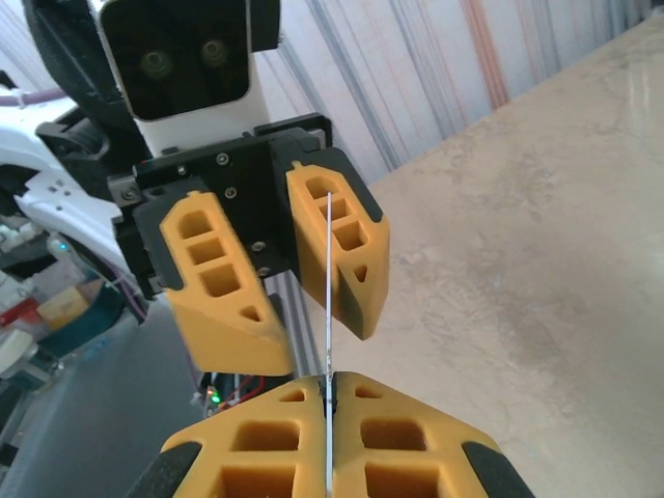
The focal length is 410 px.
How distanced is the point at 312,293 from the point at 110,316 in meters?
0.778

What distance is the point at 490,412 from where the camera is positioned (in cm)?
33.7

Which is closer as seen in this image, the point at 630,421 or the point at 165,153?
the point at 165,153

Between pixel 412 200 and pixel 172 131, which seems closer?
pixel 172 131

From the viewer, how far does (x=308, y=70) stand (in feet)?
2.173

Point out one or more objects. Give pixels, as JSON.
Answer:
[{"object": "card", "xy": [329, 269]}]

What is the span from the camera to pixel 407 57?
2.237 ft

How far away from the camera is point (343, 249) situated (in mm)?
142

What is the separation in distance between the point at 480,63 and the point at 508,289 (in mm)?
473

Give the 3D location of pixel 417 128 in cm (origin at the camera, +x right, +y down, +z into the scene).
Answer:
(16.1, -21.7, 74.7)

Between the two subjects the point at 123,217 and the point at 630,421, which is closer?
the point at 123,217

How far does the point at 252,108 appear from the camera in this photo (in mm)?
163

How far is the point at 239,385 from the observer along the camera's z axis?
0.487 metres

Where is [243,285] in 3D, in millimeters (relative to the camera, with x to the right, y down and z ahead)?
(-26, 12, 121)

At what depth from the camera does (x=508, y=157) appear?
57.8 cm

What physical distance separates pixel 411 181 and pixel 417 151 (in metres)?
0.137

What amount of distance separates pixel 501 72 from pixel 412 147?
20.1 cm

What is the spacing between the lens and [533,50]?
28.00 inches
